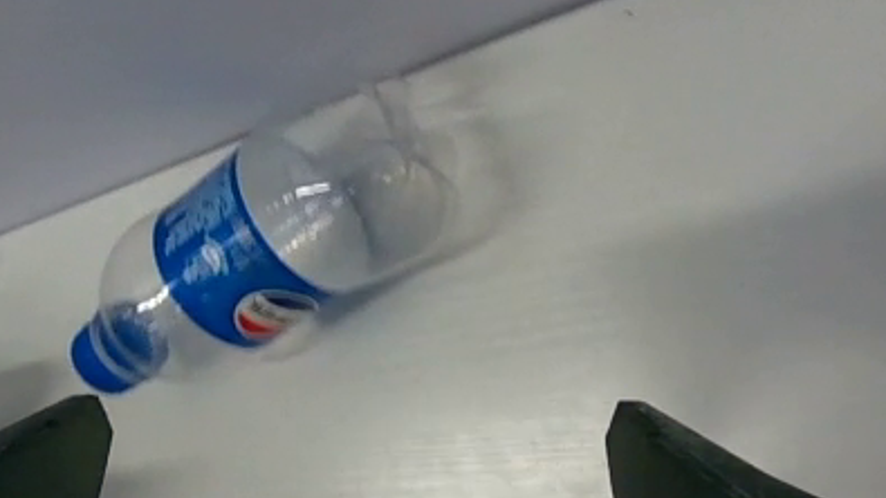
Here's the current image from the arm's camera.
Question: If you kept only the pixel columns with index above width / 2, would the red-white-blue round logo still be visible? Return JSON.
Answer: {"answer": "no"}

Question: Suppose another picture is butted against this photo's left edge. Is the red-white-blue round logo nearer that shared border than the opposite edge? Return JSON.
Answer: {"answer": "yes"}

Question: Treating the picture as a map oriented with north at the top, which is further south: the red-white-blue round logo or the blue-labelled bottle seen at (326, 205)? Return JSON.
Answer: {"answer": "the red-white-blue round logo"}

